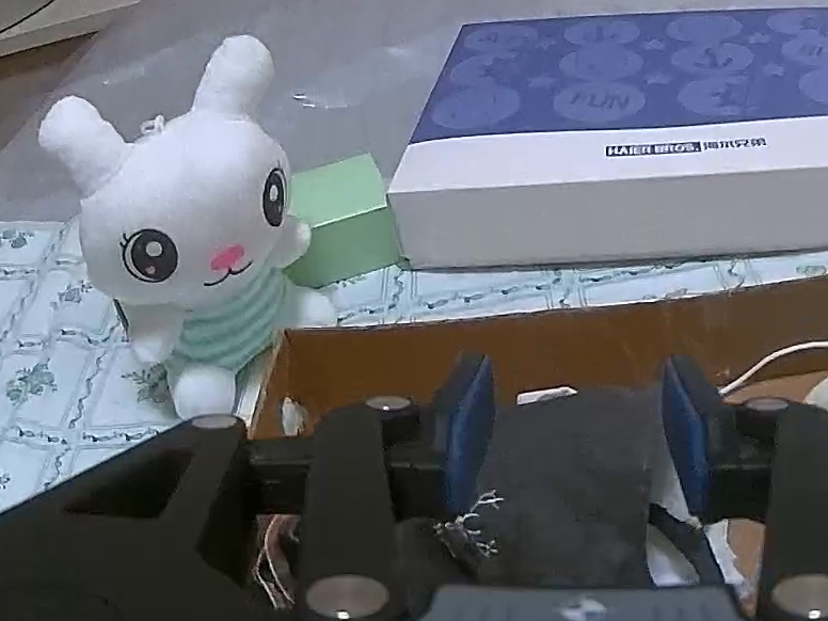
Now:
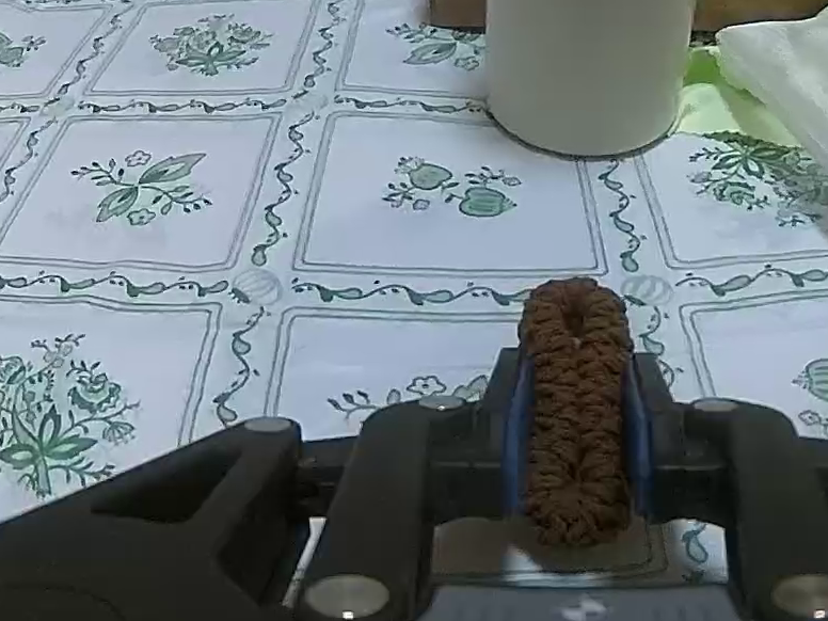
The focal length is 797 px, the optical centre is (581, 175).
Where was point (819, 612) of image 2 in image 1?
on the gripper
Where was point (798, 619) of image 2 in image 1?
on the gripper
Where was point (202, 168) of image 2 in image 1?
out of view
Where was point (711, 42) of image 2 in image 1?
out of view
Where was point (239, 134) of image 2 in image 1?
out of view
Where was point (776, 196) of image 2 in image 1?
out of view
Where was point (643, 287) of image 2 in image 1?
out of view
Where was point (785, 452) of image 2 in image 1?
on the gripper
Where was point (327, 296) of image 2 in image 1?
out of view
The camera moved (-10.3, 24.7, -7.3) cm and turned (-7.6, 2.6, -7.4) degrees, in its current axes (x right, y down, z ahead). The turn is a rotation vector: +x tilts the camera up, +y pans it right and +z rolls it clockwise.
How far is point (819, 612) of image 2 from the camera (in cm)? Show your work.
In image 1: it moves with the camera, so can't triangulate
Depth by eye: about 5.6 cm
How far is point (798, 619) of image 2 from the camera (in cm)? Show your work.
In image 1: it moves with the camera, so can't triangulate
Depth by eye: about 5.5 cm
